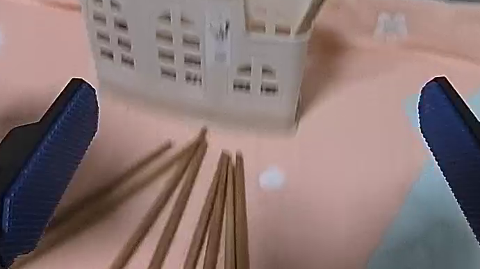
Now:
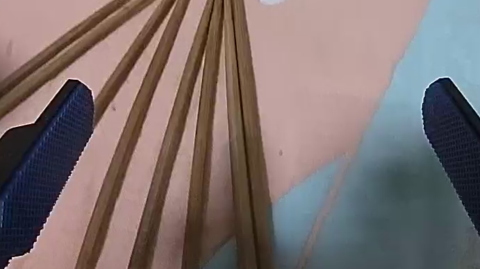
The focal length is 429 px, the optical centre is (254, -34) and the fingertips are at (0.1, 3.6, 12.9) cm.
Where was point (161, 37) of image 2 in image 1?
[168, 214]
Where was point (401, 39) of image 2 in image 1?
[380, 230]
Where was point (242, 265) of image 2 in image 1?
out of view
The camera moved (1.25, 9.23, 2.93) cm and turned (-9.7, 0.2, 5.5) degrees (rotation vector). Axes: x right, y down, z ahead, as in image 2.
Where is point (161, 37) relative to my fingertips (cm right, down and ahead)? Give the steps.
Same point in image 1: (168, 214)
Lens distortion: too large to triangulate
Depth ≈ 27.4 cm
Right of the camera ≈ -6.1 cm
Down from the camera ≈ 4.6 cm
Offset = (right, down, depth) - fingertips = (-6.1, 4.6, 27.4) - (0.1, 3.6, 12.9) = (-6.2, 1.0, 14.5) cm
Is that point where the fingertips would close? no
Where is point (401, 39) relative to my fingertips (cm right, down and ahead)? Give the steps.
Same point in image 1: (380, 230)
Lens distortion: too large to triangulate
Depth ≈ 26.2 cm
Right of the camera ≈ 9.5 cm
Down from the camera ≈ 4.7 cm
Offset = (right, down, depth) - fingertips = (9.5, 4.7, 26.2) - (0.1, 3.6, 12.9) = (9.4, 1.1, 13.3) cm
Is that point where the fingertips would close? no
